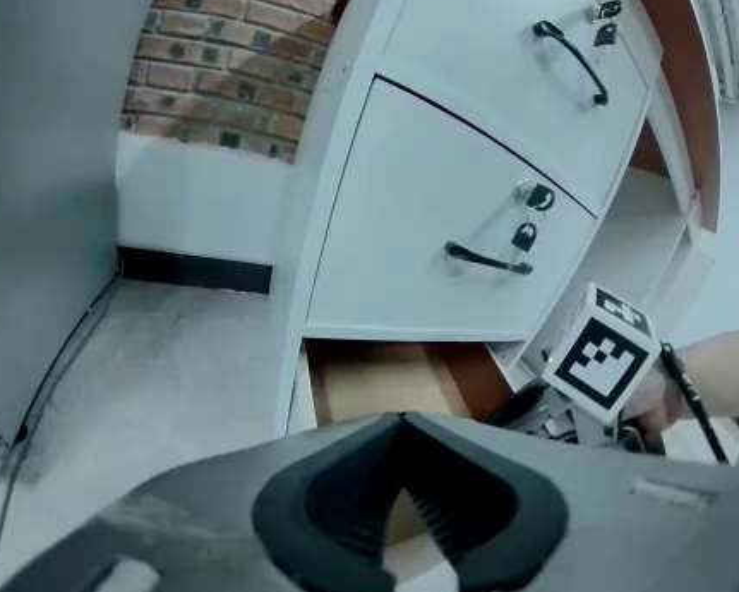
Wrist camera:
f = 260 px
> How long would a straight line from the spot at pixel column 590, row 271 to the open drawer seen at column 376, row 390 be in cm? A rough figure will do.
66cm
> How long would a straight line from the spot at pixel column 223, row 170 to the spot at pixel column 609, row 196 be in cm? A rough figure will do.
69cm
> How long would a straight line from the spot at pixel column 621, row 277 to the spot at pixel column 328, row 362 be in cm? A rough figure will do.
73cm
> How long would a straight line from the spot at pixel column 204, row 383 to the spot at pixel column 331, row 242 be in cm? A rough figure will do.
43cm
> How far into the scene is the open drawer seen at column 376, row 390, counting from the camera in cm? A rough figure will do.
38cm
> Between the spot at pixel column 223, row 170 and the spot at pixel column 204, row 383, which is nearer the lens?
The spot at pixel column 204, row 383
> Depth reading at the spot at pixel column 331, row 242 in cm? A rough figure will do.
16cm
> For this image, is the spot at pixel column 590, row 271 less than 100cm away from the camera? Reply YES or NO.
YES
